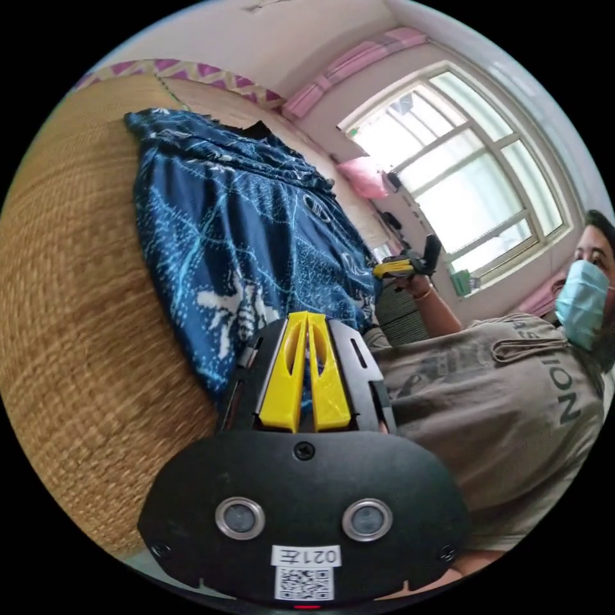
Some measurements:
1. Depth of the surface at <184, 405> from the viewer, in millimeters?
95 mm
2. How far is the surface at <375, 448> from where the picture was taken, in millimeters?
44 mm
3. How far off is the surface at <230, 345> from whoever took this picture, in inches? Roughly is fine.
5 in
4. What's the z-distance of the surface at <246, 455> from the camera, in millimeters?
42 mm
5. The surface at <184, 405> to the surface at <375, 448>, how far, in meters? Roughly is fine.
0.12 m
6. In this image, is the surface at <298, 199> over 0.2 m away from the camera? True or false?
true
